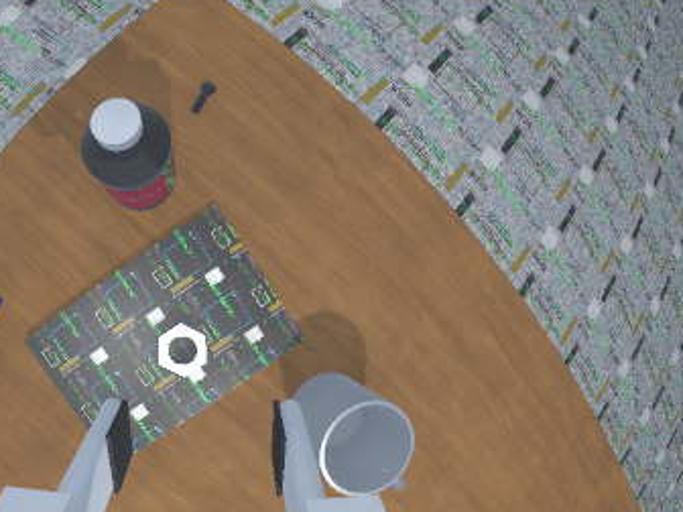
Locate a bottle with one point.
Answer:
[131,153]

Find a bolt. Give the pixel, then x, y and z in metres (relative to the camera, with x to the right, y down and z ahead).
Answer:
[204, 96], at (-0.116, -0.147, 0.375)

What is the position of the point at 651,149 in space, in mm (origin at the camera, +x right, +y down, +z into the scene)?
(1396, -503, 1647)

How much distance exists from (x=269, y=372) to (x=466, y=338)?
21.1 centimetres

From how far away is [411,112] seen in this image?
48.29 inches

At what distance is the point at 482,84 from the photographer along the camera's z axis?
132.6 cm

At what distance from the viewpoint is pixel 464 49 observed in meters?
1.318

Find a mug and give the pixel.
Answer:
[358, 439]

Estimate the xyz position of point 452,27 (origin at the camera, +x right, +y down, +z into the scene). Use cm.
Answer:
(39.4, -73.3, 131.2)

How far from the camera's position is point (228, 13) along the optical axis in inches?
15.70

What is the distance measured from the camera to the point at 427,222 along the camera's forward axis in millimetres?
449

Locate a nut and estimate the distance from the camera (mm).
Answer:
(181, 366), 333 mm

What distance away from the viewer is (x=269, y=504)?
380 mm

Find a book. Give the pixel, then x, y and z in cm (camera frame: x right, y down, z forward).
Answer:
(147, 305), at (-16.1, 4.0, 34.6)

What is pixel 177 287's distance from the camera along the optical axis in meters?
0.355

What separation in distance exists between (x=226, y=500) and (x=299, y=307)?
197 millimetres

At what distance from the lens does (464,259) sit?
46.2 centimetres

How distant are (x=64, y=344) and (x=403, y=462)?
0.977 feet
